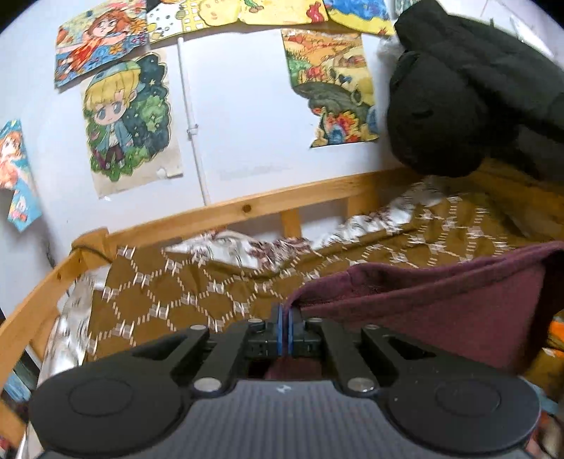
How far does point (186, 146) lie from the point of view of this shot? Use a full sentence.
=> In camera coordinates, point (186, 146) has a depth of 23.9 inches.
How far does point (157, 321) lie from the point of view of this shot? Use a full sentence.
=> In camera coordinates, point (157, 321) has a depth of 14.9 inches.
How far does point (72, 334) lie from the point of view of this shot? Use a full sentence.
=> In camera coordinates, point (72, 334) has a depth of 12.6 inches.
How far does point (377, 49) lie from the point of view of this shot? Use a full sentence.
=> In camera coordinates, point (377, 49) has a depth of 24.6 inches.
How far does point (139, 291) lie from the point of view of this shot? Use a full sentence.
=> In camera coordinates, point (139, 291) has a depth of 15.9 inches.
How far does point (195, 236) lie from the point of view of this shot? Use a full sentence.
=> In camera coordinates, point (195, 236) has a depth of 24.6 inches.
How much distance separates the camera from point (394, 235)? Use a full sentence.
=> The range from the camera to point (394, 235) is 21.8 inches.
